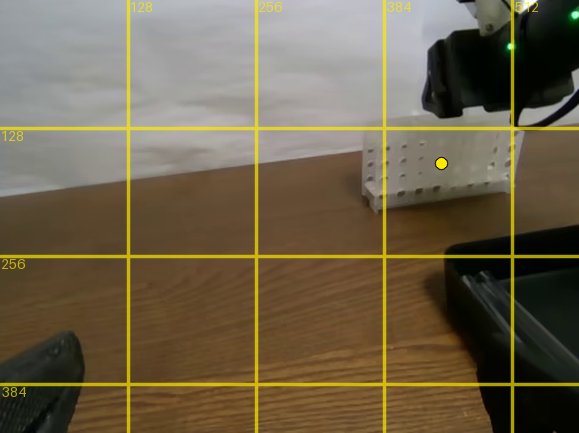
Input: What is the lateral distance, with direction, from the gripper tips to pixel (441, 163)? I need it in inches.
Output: Right 6.9 inches.
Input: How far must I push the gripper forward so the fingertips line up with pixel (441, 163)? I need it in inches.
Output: Approx. 14.7 inches.
